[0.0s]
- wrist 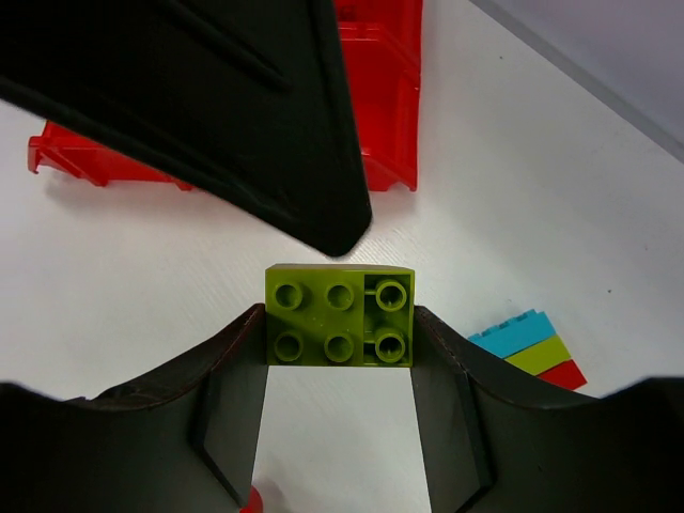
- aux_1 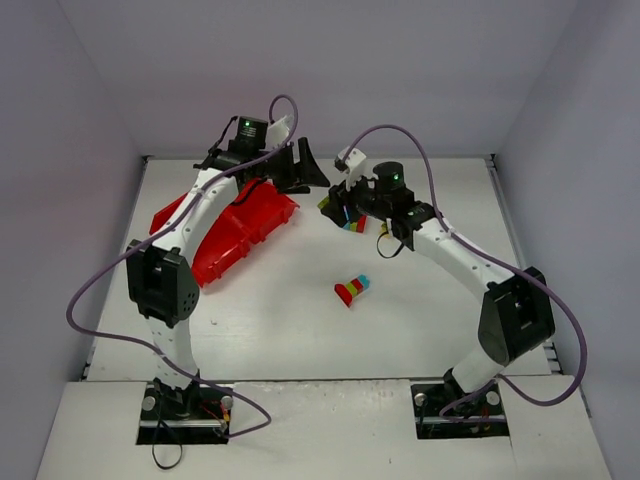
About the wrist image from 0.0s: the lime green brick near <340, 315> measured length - 4.5 cm.
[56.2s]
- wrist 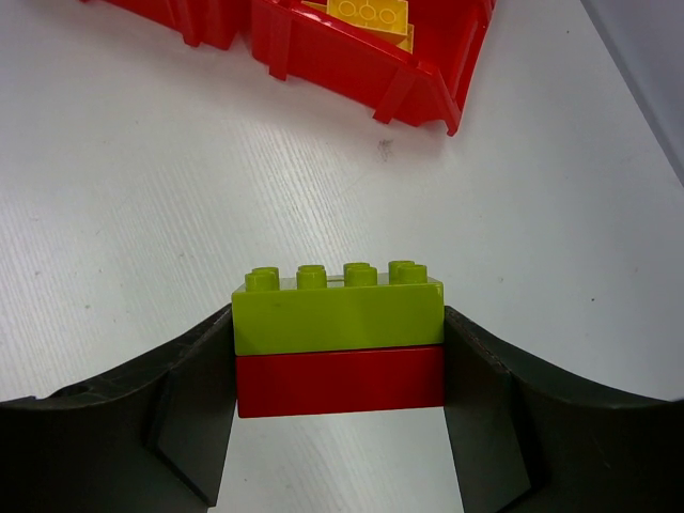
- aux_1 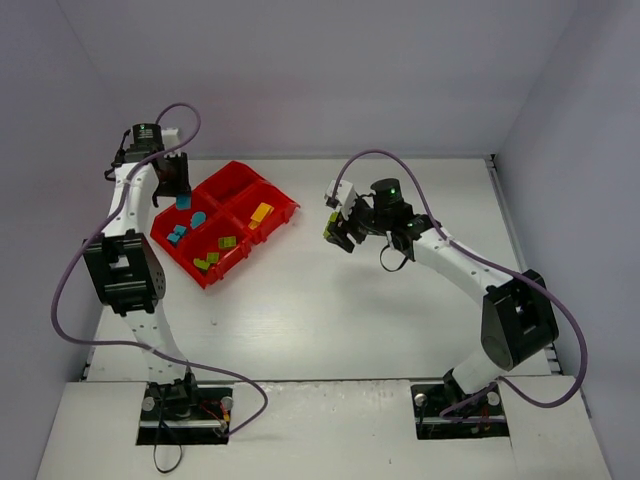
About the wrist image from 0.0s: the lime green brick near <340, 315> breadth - 3.1 cm.
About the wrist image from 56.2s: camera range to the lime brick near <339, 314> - 12.3 cm.
